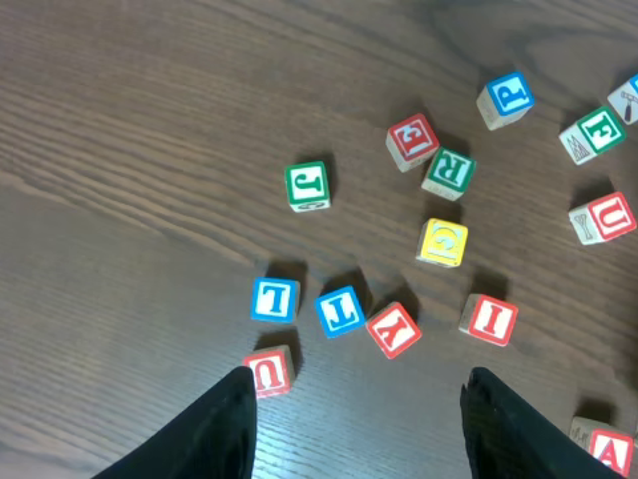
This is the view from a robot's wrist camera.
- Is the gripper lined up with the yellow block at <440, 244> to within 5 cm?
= no
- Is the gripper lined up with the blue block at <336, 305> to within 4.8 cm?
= no
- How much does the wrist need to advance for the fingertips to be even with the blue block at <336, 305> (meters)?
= 0.191
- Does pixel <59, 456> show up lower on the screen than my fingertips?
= yes
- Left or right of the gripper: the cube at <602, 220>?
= right
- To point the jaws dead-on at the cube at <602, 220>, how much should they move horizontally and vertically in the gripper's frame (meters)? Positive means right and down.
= (0.186, 0.056)
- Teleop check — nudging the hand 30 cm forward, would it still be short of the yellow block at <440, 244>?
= no
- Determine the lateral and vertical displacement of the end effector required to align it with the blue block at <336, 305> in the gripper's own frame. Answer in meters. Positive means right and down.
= (-0.014, 0.108)
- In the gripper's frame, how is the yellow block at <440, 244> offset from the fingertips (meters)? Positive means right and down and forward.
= (0.062, 0.071, 0.215)
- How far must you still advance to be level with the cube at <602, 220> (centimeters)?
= 22.7
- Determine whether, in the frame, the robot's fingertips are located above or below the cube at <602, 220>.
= below
